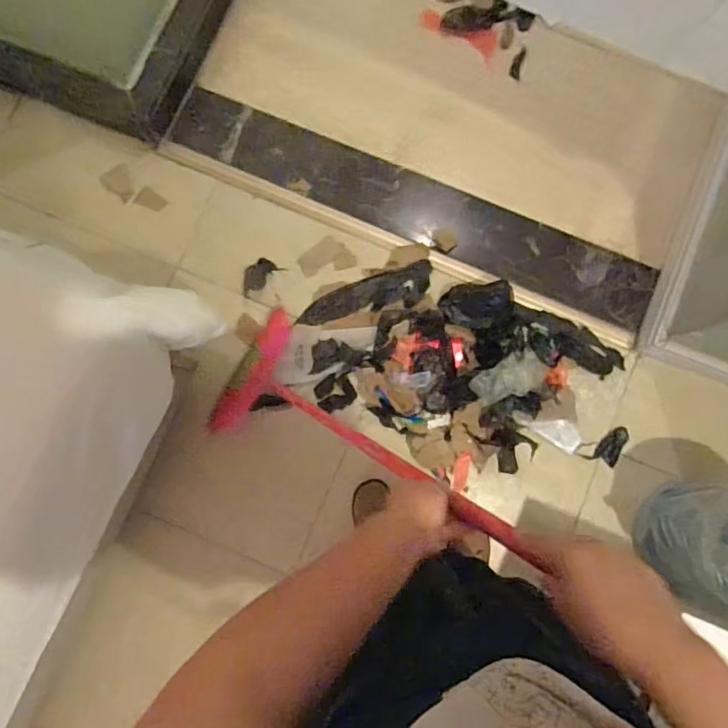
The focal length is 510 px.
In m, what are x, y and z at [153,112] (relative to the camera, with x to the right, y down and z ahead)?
(-0.543, -0.649, 1.325)

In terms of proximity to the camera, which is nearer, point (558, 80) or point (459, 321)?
point (459, 321)

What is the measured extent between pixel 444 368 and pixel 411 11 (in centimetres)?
100.3

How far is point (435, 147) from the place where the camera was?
1.401 meters

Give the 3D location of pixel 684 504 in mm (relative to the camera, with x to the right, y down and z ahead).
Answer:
(648, 284, 1040)

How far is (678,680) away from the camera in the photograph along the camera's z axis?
12.71 inches

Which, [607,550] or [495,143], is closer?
[607,550]

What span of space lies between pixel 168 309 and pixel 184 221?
1.743ft

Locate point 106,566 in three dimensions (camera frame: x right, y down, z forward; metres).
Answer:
(-0.599, 0.470, 1.196)

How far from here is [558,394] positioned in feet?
4.128

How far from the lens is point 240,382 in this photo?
1273mm

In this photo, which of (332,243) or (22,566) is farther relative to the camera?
(332,243)

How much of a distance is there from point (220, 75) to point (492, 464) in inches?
48.94

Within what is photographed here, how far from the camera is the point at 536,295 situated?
1.331 metres

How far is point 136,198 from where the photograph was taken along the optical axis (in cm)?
133.2

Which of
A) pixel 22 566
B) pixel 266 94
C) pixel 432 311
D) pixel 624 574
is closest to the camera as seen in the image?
pixel 624 574

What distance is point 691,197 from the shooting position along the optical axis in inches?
52.73

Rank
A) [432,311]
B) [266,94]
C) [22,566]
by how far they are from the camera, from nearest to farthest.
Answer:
[22,566] → [432,311] → [266,94]

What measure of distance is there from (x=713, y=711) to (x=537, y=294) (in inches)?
44.01

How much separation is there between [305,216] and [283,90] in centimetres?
37.5

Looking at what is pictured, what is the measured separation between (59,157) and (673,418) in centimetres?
174.9

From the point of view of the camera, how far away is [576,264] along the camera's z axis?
52.87 inches

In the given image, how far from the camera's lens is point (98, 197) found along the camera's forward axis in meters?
1.338
